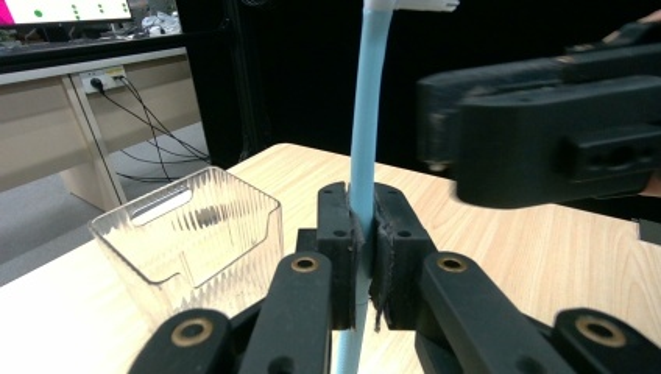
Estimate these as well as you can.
**Am I right that pixel column 69, row 128 is closer to the camera than pixel column 144, row 119, or not?**
yep

**How far does pixel column 88, row 218 lie from the point of view of this shot?**
about 1.53 metres

**What's the distance to pixel column 476, row 349 from the camera position?**
about 0.05 metres

